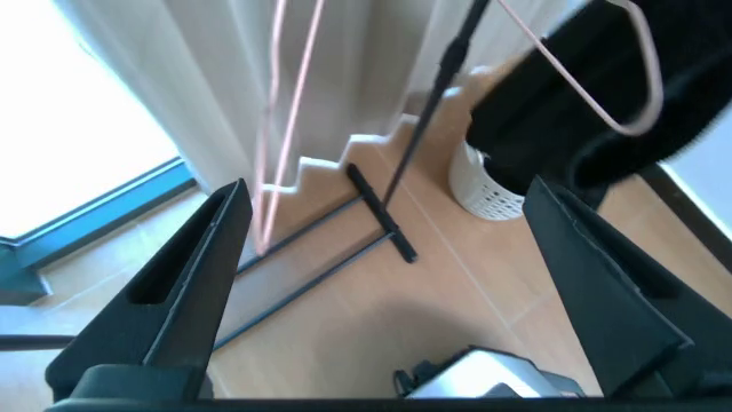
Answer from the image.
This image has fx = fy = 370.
is the camera less than 10 ft away from the point at (676, 247)
A) No B) Yes
-> B
Give me the depth of the point at (350, 190).
A) 4.4 ft B) 14.1 ft C) 7.9 ft D) 2.5 ft
-> A
Would you say the point at (364, 212) lies more than 2.1 ft from where the camera is?
A) No B) Yes
-> B
